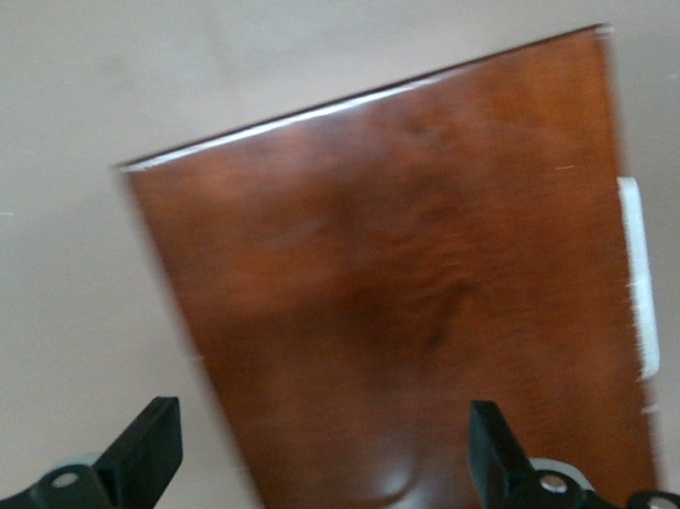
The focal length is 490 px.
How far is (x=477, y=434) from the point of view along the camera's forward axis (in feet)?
0.468

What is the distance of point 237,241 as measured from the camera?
264 mm

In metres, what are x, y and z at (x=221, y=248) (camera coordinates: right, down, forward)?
(-0.063, -0.003, 0.265)

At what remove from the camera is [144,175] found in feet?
0.828

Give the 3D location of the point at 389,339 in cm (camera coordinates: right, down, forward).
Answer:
(2.9, 4.9, 28.5)

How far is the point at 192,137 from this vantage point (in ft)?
1.478

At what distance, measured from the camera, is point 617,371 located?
0.300 meters

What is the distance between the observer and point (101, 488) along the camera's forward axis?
108 mm

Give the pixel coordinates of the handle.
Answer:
(638, 281)

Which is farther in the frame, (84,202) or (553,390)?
(84,202)

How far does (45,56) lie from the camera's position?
42.5 cm

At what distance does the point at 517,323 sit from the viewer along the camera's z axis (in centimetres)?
28.7

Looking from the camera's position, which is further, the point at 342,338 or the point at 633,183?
the point at 633,183

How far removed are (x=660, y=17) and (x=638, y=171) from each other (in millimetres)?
140

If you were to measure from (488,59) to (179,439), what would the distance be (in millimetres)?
222

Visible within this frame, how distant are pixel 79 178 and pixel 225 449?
1.056ft

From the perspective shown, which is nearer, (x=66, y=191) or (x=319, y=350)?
(x=319, y=350)

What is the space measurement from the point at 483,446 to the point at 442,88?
179mm
